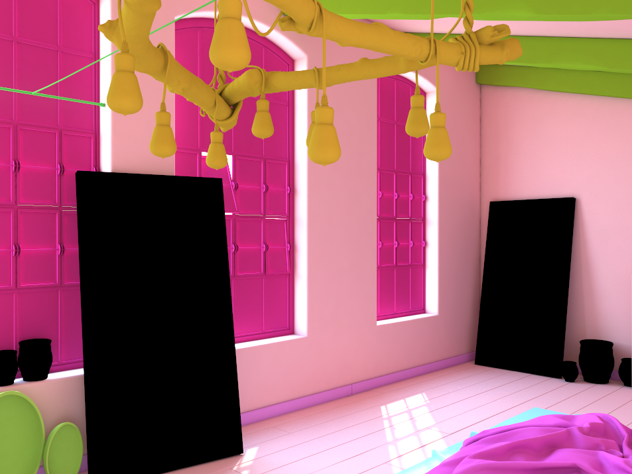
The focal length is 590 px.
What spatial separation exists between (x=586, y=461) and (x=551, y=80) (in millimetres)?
5367

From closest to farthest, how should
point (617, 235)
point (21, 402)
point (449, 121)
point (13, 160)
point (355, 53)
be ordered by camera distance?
point (21, 402) → point (13, 160) → point (355, 53) → point (617, 235) → point (449, 121)

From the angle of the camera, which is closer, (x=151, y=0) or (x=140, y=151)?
(x=151, y=0)

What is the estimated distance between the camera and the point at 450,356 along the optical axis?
7.74m

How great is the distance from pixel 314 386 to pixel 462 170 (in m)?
3.69

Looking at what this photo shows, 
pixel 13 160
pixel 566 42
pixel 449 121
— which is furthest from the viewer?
pixel 449 121

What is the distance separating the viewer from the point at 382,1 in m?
4.79

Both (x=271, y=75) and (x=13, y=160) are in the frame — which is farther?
(x=13, y=160)

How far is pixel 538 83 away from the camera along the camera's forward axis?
7.52 metres

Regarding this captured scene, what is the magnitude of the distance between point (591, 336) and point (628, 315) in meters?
0.51

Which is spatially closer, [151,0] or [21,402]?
[151,0]

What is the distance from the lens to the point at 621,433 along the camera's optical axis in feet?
12.8

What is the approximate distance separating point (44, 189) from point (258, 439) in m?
2.63

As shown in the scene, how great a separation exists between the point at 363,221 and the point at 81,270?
321 centimetres

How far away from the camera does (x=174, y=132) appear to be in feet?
15.9

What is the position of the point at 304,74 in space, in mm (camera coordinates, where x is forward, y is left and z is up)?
(2603, 53, 718)

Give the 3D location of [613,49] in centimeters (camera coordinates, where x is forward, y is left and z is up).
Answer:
(524, -266, 168)

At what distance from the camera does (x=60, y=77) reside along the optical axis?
4.41 m

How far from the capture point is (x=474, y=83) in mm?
8139

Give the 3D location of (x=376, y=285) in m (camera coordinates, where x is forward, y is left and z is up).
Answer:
(6.67, -0.69, -0.55)

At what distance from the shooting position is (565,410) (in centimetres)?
578

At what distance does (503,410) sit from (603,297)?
2320 millimetres

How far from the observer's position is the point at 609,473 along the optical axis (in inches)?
132
